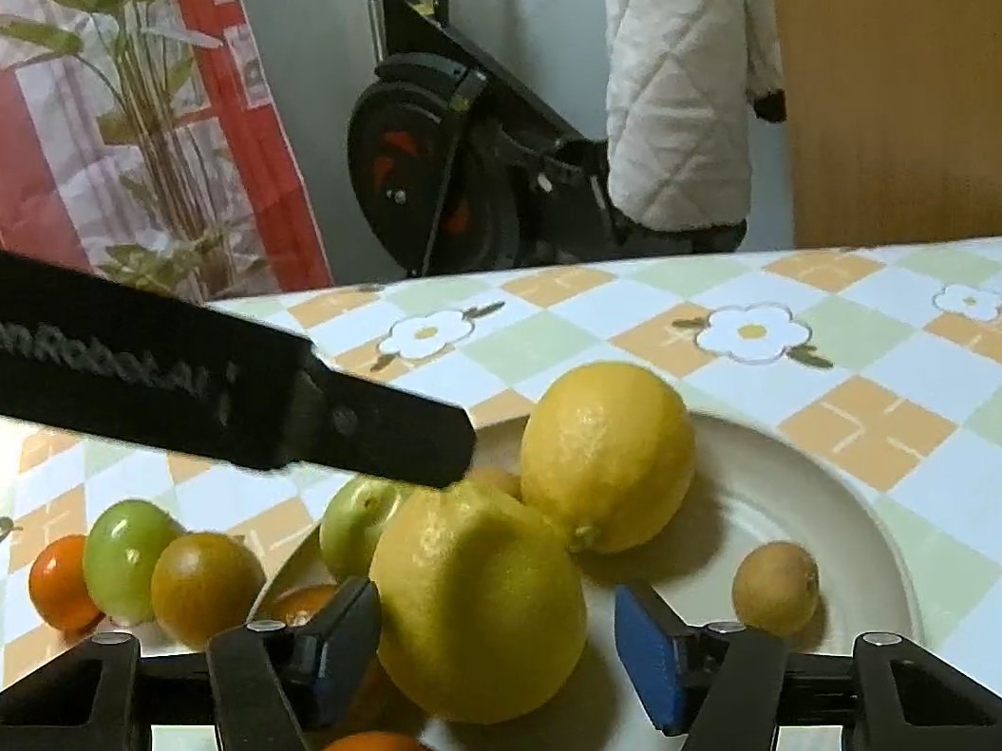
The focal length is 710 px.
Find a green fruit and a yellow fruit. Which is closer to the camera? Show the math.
Green fruit: at (127, 538), depth ≈ 23.6 cm
Yellow fruit: at (607, 444), depth ≈ 20.0 cm
Depths: 20.0 < 23.6
Closer: yellow fruit
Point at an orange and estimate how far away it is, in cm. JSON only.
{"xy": [58, 594], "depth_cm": 24.1}
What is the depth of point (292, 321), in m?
0.46
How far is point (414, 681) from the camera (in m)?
0.15
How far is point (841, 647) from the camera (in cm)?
17.1
